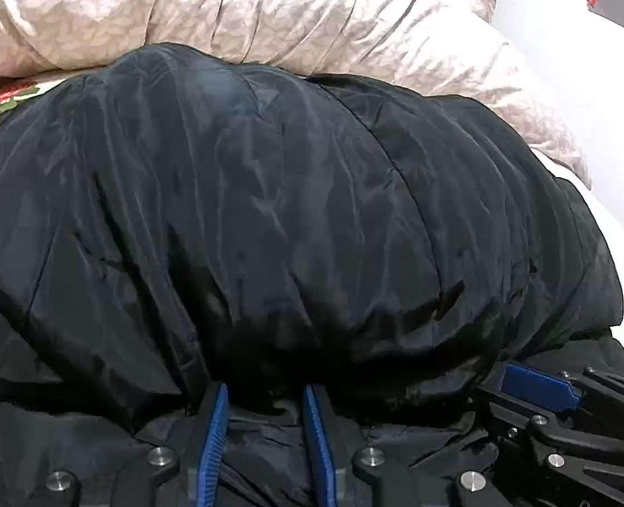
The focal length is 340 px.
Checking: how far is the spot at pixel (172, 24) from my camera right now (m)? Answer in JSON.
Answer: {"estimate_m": 0.371}
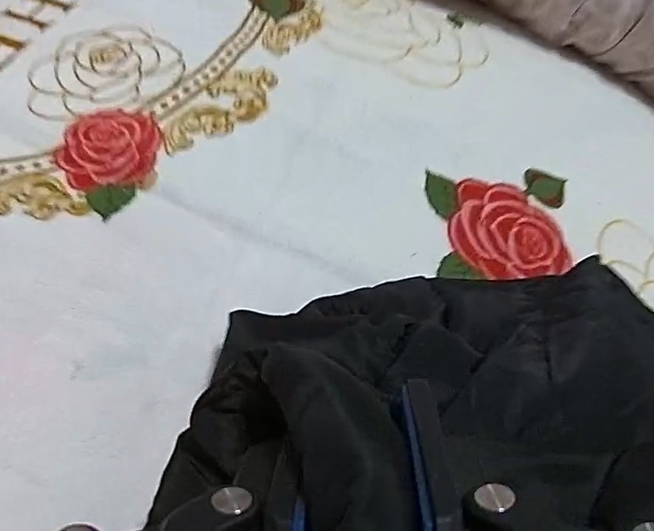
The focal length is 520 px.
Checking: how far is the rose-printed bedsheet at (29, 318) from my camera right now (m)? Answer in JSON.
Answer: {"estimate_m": 0.204}
